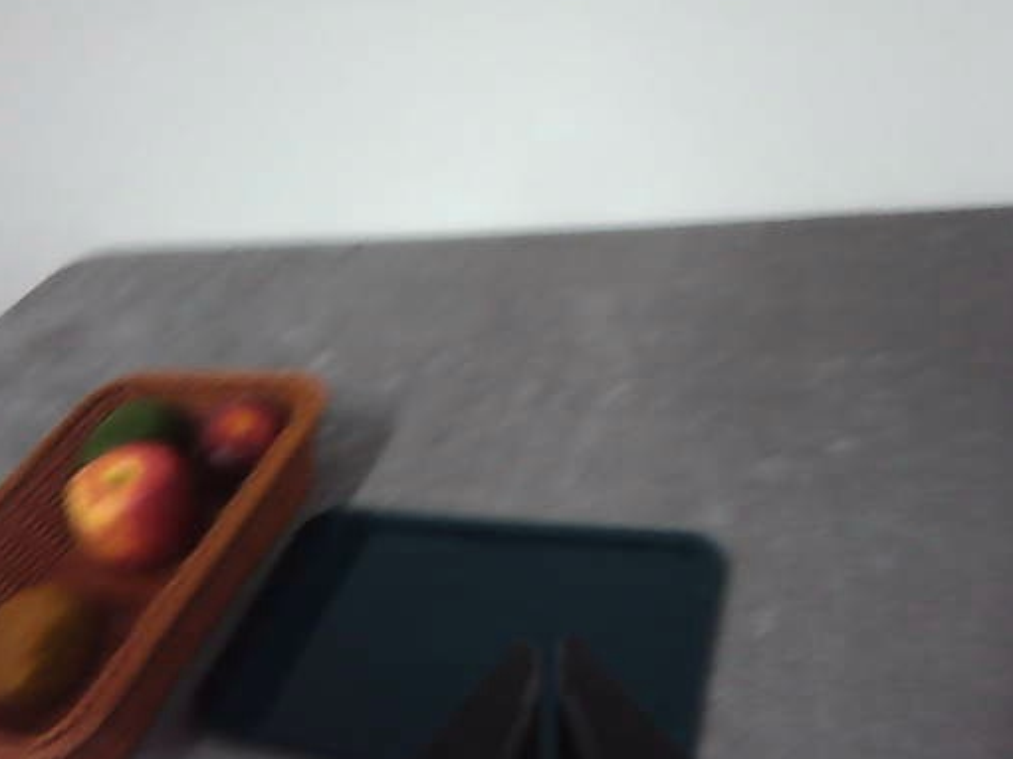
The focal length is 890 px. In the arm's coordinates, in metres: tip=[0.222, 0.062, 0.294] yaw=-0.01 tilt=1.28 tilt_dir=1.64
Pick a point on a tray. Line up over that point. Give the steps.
Tray: at (488, 627)
Going straight down, the gripper lands: below the picture
Error right in the picture ≈ -0.097 m
Error up in the picture ≈ 0.241 m
Picture right, in the arm's axes = (cos(yaw), sin(yaw)) = (cos(-0.01), sin(-0.01)) = (1.000, -0.010)
Picture up, in the arm's axes = (-sin(yaw), cos(yaw)) = (0.010, 1.000)
Move = error right · picture right + error up · picture up = -0.097 · (1.000, -0.010) + 0.241 · (0.010, 1.000) = (-0.095, 0.242) m
Target = tip + move = (0.222, 0.062) + (-0.095, 0.242) = (0.127, 0.304) m
Length of the move = √((-0.095)² + 0.242²) = 0.260 m
Already lined up (within 0.02 m)? 0.260 ≥ 0.02, so no
